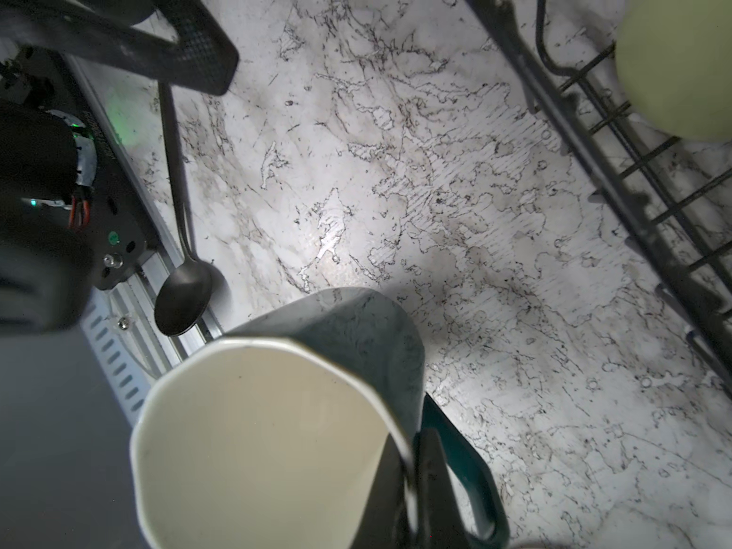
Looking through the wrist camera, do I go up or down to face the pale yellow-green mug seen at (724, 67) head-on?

up

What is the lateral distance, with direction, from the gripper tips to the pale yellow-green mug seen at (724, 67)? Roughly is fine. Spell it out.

right: ten centimetres

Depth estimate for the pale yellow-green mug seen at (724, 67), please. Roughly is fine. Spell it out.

eleven centimetres

